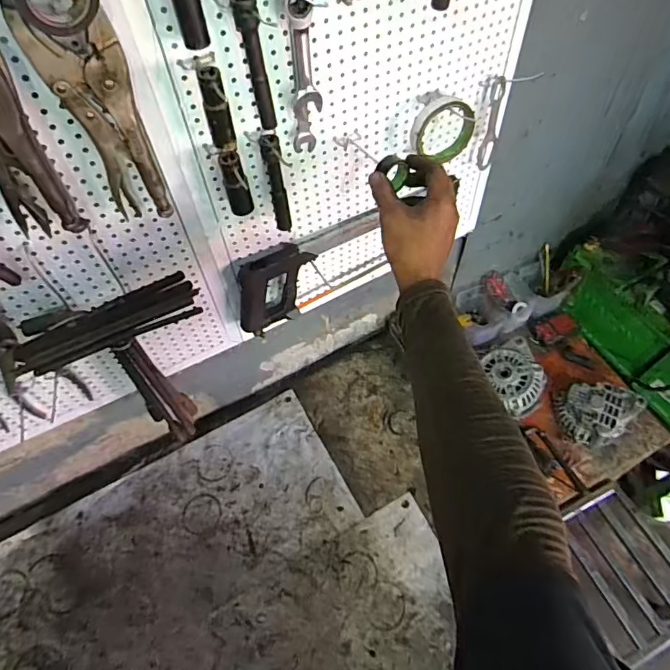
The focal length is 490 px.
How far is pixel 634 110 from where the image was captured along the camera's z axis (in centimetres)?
95.3

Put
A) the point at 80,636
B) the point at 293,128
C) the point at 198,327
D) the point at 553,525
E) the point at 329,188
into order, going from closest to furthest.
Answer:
the point at 553,525 < the point at 293,128 < the point at 329,188 < the point at 198,327 < the point at 80,636

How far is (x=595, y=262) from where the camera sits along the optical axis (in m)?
1.192

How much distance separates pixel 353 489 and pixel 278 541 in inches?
6.44

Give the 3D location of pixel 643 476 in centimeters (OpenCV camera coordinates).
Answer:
(93.8, 41.3, 154.4)

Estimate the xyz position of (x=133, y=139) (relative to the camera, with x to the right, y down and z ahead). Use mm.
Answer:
(-189, -186, 446)

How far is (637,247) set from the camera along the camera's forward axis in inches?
47.34

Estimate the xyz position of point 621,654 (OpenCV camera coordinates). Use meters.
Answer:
(0.623, 0.676, 1.152)

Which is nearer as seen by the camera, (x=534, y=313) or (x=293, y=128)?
(x=293, y=128)

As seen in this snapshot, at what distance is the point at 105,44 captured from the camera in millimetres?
378

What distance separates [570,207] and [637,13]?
0.498 meters

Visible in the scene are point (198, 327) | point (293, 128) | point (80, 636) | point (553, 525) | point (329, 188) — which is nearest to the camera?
point (553, 525)

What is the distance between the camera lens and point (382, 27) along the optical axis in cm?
51.9

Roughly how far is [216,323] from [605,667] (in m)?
0.631

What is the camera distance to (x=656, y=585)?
124.2 cm

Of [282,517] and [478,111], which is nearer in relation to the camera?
[478,111]

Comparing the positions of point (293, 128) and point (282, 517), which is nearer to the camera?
point (293, 128)

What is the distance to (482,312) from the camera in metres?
1.243

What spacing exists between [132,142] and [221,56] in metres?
0.124

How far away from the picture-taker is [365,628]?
2.871 ft

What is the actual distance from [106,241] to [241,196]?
16.6 centimetres

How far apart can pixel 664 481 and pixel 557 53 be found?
124.1 cm

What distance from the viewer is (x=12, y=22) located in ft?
1.112
